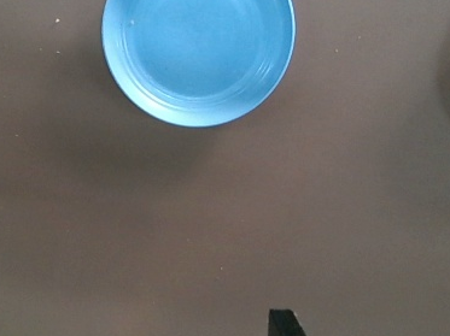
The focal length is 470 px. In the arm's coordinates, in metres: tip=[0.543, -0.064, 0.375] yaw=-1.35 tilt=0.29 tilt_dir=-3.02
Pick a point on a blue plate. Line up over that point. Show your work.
Blue plate: pixel (199, 17)
Going straight down, the gripper lands at: (160, 72)
Offset right in the image ≈ 0.043 m
Offset up in the image ≈ 0.058 m
Image right, in the arm's axes = (cos(yaw), sin(yaw)) = (cos(-1.35), sin(-1.35)) = (0.219, -0.976)
Image up, in the arm's axes = (-sin(yaw), cos(yaw)) = (0.976, 0.219)
Move = offset right × image right + offset up × image up = 0.043 × (0.219, -0.976) + 0.058 × (0.976, 0.219) = (0.066, -0.029) m
New position = tip + move = (0.543, -0.064) + (0.066, -0.029) = (0.609, -0.093) m
Distance to move = √(0.066² + (-0.029)²) = 0.072 m
Lined up already (within 0.02 m)? 0.072 ≥ 0.02, so no
